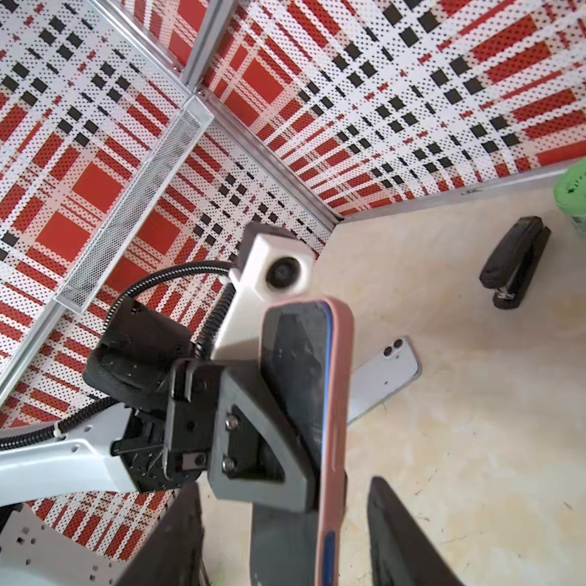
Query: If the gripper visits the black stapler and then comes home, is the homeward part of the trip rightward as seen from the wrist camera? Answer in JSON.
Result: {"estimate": "no"}
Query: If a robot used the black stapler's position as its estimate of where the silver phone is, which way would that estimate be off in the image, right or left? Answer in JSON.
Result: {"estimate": "right"}
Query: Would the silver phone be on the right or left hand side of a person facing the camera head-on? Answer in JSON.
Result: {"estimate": "left"}
